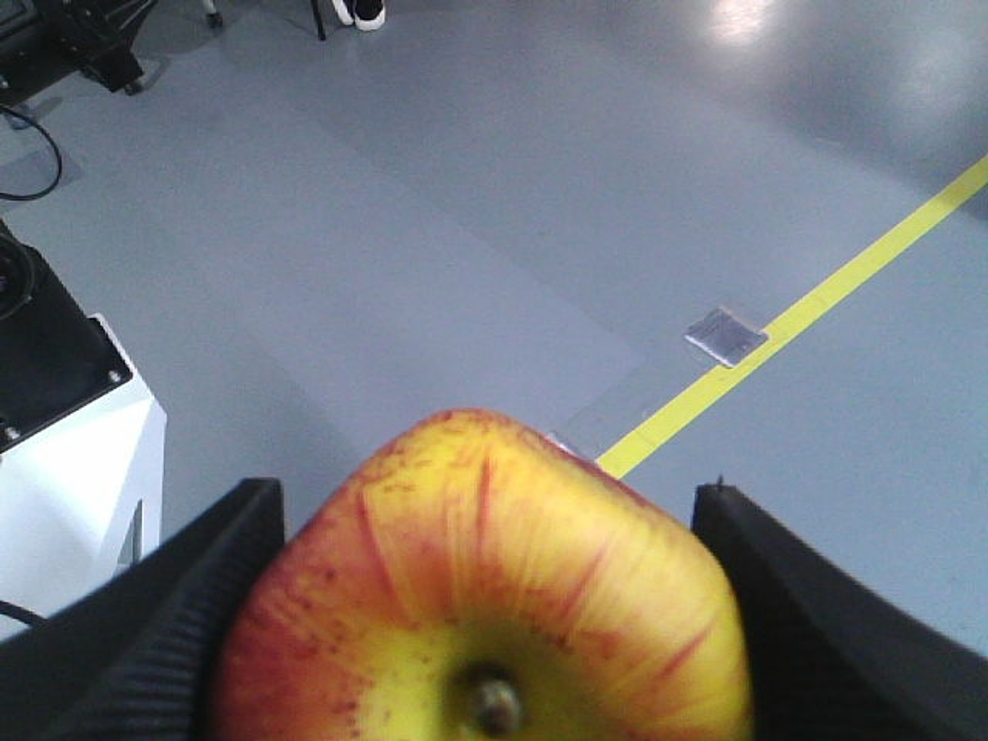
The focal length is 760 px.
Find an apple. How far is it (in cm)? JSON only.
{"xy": [482, 587], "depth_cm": 8.8}
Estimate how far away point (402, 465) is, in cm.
9.4
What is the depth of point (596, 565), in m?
0.09
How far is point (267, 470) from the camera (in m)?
1.39
